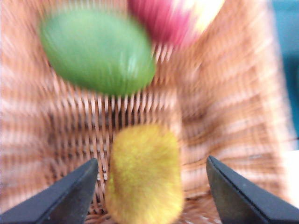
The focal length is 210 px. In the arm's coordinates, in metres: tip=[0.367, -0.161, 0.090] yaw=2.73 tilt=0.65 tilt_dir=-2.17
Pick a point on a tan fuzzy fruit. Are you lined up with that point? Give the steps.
Tan fuzzy fruit: at (145, 175)
Where the gripper would land, going straight down: (150, 164)
Gap right in the picture ≈ -0.003 m
Gap up in the picture ≈ -0.007 m
Picture right, in the arm's axes = (cos(yaw), sin(yaw)) = (cos(2.73), sin(2.73)) = (-0.916, 0.400)
Picture up, in the arm's axes = (-sin(yaw), cos(yaw)) = (-0.400, -0.916)
Move = gap right × picture right + gap up × picture up = -0.003 × (-0.916, 0.400) + (-0.007) × (-0.400, -0.916) = (0.006, 0.005) m
Goal = tip + move = (0.367, -0.161) + (0.006, 0.005) = (0.373, -0.156) m
Length of the move = √(0.006² + 0.005²) = 0.008 m
Lined up (within 0.02 m)? 0.008 < 0.02, so yes
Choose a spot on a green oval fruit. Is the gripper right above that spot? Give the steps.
Green oval fruit: at (98, 51)
Where the gripper would land, going straight down: (150, 164)
Gap right in the picture ≈ -0.038 m
Gap up in the picture ≈ 0.071 m
Picture right, in the arm's axes = (cos(yaw), sin(yaw)) = (cos(2.73), sin(2.73)) = (-0.916, 0.400)
Picture up, in the arm's axes = (-sin(yaw), cos(yaw)) = (-0.400, -0.916)
Move = gap right × picture right + gap up × picture up = -0.038 × (-0.916, 0.400) + 0.071 × (-0.400, -0.916) = (0.006, -0.080) m
Goal = tip + move = (0.367, -0.161) + (0.006, -0.080) = (0.373, -0.241) m
Length of the move = √(0.006² + (-0.080)²) = 0.080 m
Lined up (within 0.02 m)? 0.080 ≥ 0.02, so no
